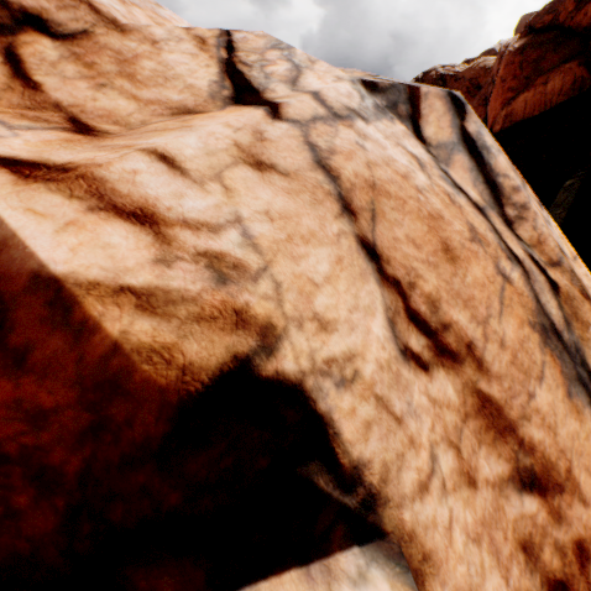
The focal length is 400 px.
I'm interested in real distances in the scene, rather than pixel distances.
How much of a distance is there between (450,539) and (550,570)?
1.68 meters

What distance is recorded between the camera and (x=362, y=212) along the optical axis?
3.67m

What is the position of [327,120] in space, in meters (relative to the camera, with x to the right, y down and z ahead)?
(0.33, -1.88, 4.11)

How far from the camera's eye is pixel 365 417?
2748 mm

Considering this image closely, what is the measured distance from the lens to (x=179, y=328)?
79.7 inches

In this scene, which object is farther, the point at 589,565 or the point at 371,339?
the point at 589,565

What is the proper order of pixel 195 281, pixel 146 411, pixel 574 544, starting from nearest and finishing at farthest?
1. pixel 146 411
2. pixel 195 281
3. pixel 574 544

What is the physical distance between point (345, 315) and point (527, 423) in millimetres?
2658

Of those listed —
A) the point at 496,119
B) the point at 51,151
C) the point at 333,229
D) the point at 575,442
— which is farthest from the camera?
the point at 496,119

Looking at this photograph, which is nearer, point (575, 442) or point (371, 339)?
point (371, 339)

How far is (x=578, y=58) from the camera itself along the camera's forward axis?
27.7 metres

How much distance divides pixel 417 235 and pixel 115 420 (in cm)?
330

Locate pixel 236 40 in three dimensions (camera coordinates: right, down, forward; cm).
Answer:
(-78, -338, 489)

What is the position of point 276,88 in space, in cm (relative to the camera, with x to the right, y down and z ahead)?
(-24, -248, 451)

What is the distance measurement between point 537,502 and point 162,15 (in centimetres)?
718

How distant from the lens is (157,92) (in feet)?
12.6

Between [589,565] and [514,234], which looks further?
[514,234]

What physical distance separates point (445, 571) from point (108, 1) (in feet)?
20.6

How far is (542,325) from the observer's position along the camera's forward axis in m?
5.12

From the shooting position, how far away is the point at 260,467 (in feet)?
7.15

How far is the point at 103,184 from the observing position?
229 cm

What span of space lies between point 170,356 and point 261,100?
3327mm

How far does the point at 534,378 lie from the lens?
15.3 feet
